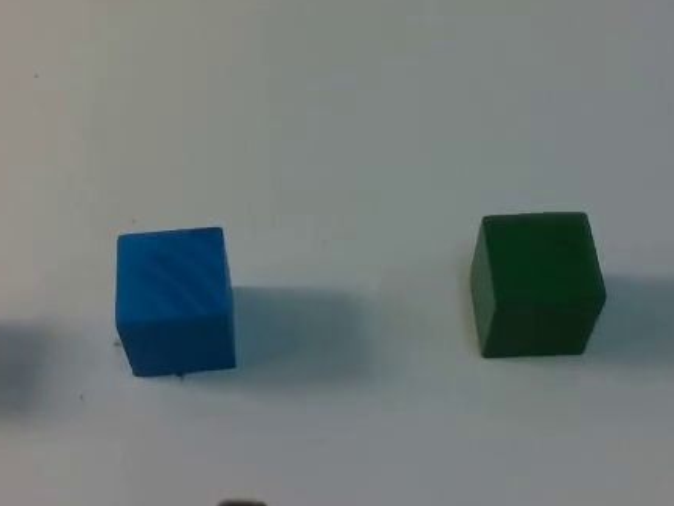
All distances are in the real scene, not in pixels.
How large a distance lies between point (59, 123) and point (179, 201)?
95 millimetres

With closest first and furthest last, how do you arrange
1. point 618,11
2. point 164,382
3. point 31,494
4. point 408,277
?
1. point 31,494
2. point 164,382
3. point 408,277
4. point 618,11

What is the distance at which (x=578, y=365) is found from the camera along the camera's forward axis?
453 mm

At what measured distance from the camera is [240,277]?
48.5 cm

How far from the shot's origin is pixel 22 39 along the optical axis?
0.596 metres

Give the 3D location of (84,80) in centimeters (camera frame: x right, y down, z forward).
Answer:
(-15.1, -10.3, 57.4)

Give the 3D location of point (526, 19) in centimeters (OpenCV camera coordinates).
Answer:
(11.7, -14.3, 60.4)

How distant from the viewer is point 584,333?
0.441 metres

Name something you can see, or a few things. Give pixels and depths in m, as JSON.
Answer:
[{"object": "green cube", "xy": [539, 285], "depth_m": 0.422}]

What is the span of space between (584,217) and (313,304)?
0.136 metres

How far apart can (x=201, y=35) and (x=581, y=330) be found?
305mm

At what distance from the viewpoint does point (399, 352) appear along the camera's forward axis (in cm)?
45.7

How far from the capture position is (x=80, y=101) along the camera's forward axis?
563mm

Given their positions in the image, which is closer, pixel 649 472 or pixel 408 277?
pixel 649 472

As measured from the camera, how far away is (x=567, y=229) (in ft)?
1.446

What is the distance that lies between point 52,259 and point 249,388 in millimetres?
132

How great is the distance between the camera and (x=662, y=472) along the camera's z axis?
1.379 feet

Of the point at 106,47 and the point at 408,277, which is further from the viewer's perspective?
the point at 106,47
